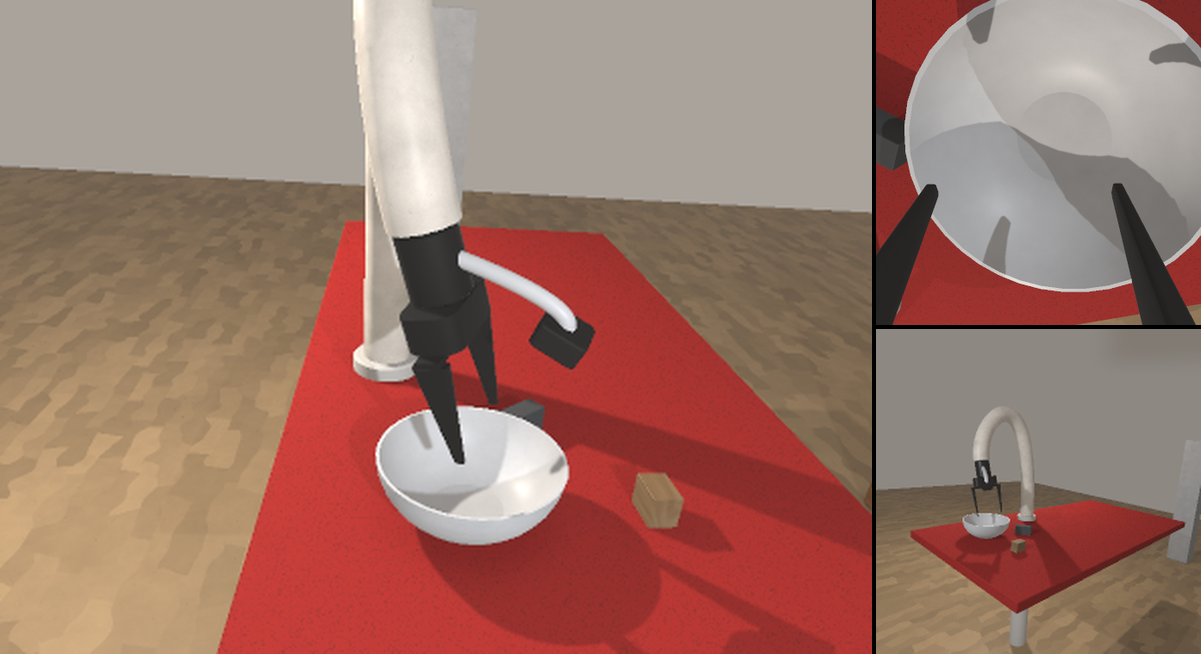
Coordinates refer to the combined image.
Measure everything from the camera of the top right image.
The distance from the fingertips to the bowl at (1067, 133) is 8.2 cm.
